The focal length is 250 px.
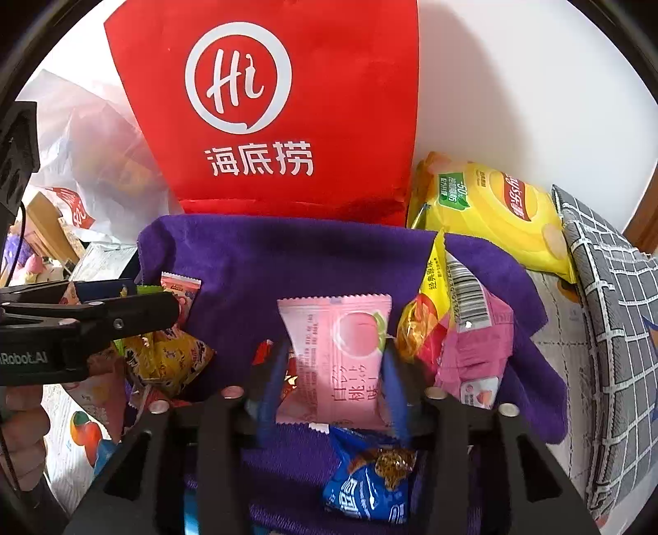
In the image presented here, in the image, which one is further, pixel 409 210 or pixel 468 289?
pixel 409 210

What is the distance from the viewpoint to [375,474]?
0.335 ft

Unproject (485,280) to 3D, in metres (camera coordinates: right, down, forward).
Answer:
(0.102, 0.000, 0.150)

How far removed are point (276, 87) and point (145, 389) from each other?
18.9cm

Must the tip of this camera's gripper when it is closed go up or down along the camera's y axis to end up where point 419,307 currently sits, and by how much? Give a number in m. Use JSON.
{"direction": "up", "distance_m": 0.023}

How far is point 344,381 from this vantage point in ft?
0.327

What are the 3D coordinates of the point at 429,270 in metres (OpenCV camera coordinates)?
(0.047, -0.005, 0.119)

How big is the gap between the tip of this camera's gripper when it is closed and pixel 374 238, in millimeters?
94

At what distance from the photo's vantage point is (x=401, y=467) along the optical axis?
0.342ft

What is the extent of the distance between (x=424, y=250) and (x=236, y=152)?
0.523 ft

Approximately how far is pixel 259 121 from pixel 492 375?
0.191 metres

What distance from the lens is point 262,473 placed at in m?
0.120

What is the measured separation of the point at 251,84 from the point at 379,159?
0.095 metres

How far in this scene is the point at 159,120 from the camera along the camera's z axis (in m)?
0.139

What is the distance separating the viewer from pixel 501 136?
7.93 inches

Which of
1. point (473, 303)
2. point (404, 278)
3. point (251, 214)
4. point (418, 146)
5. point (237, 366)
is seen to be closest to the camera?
point (473, 303)

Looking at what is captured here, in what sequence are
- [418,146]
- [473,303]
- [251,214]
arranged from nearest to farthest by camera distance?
[473,303] → [251,214] → [418,146]

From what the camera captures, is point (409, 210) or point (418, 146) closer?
point (409, 210)

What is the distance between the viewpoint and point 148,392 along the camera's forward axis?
103 millimetres

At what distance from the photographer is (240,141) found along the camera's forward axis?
0.152 meters

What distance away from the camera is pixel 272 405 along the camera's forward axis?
0.078 m

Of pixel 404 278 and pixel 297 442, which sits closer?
pixel 297 442

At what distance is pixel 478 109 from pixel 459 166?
0.254 ft

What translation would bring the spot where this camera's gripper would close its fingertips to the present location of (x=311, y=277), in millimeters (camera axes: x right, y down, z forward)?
(-19, -39, 74)

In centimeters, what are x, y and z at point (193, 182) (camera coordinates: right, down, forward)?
(-13.0, -9.0, 19.5)

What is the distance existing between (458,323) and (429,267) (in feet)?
0.109

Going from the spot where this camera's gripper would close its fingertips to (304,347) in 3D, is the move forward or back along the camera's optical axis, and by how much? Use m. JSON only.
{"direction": "back", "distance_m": 0.020}
